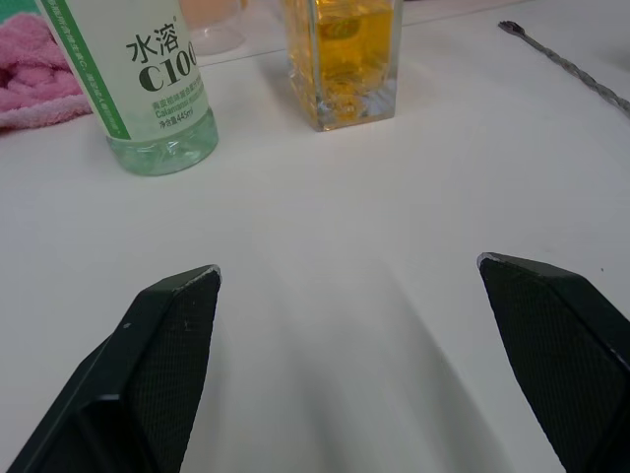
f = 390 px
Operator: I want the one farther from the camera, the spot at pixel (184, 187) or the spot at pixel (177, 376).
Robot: That's the spot at pixel (184, 187).
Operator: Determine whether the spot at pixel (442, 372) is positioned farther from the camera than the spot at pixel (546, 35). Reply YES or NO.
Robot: NO
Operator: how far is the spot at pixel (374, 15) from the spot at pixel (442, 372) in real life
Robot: About 7.0 inches apart.
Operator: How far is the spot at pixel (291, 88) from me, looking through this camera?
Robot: I'd say 11.4 inches.
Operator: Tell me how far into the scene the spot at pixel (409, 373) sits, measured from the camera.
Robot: It's about 5.2 inches away.
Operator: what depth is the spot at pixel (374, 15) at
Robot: 8.0 inches or so.
